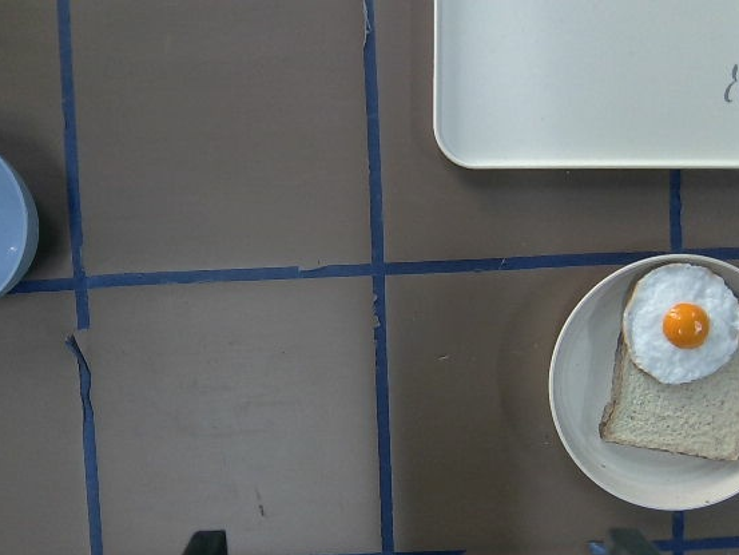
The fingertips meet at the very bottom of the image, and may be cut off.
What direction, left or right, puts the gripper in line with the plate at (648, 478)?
Right.
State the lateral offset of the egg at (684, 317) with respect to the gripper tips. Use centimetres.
23 cm right.
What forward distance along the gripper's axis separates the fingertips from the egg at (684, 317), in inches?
About 12 in.
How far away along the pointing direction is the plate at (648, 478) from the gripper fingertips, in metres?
About 0.33 m.
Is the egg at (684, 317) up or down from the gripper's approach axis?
Up.
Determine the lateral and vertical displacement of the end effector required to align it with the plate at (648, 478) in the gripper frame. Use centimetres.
22 cm right and 10 cm down.
